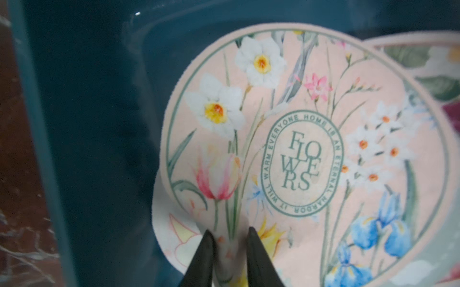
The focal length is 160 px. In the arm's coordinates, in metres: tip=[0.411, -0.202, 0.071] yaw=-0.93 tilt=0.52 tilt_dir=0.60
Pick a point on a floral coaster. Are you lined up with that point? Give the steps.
Floral coaster: pixel (304, 151)
Spot straight below the gripper: (229, 233)
Gap right in the image ≈ 0.048 m
Gap up in the image ≈ 0.045 m
Image right, in the arm's axes = (cos(yaw), sin(yaw)) = (cos(-0.93), sin(-0.93)) = (0.598, -0.802)
Image up, in the arm's axes = (-sin(yaw), cos(yaw)) = (0.802, 0.598)
Move = gap right · image right + gap up · image up = 0.048 · (0.598, -0.802) + 0.045 · (0.802, 0.598) = (0.065, -0.012) m
Target = tip + move = (0.411, -0.202) + (0.065, -0.012) = (0.476, -0.214) m
Length of the move = √(0.065² + (-0.012)²) = 0.066 m
Lined up (within 0.02 m)? 0.066 ≥ 0.02, so no
